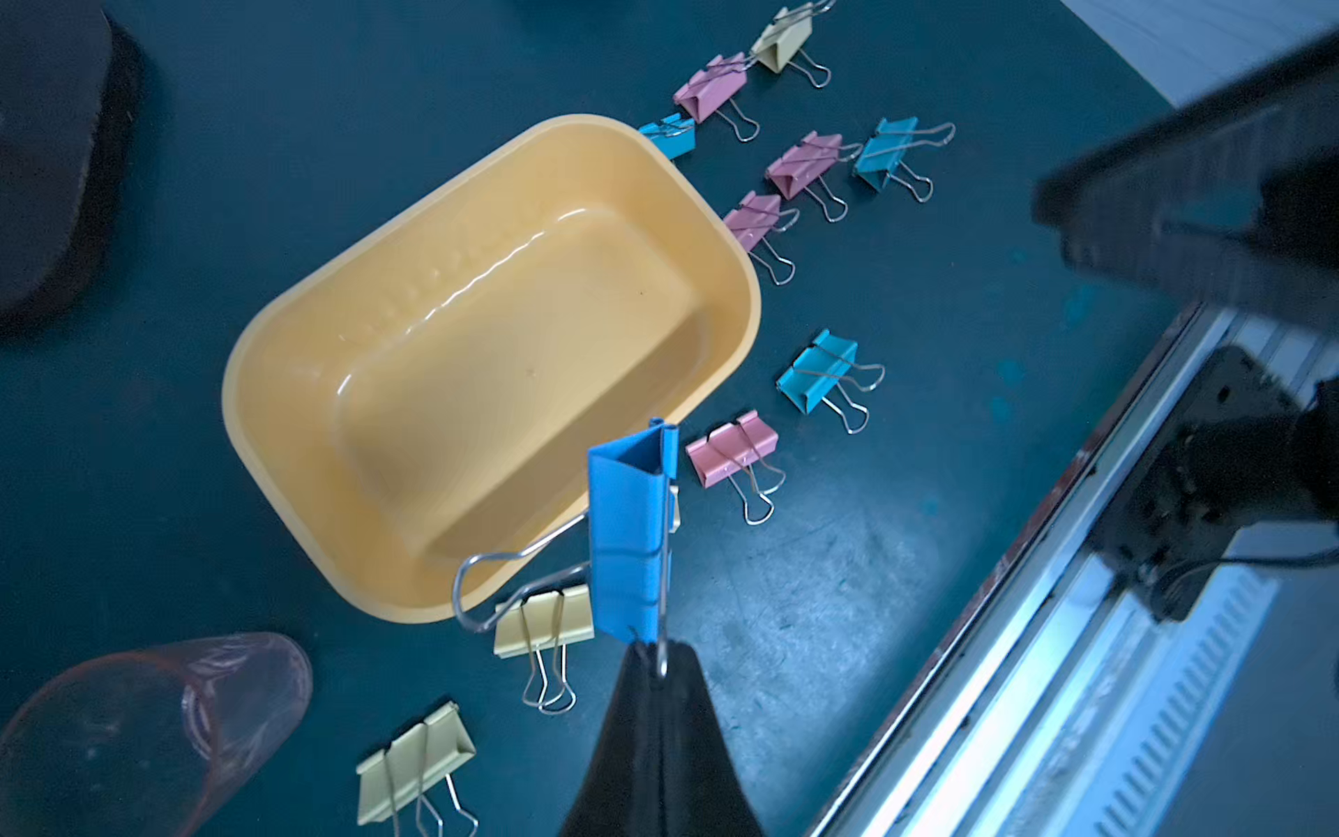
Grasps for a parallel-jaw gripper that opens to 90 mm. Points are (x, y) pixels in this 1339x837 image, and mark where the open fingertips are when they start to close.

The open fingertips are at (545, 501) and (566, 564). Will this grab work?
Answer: Yes

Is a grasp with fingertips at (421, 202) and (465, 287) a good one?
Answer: Yes

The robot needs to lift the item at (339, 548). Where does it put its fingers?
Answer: [[571, 482], [596, 538]]

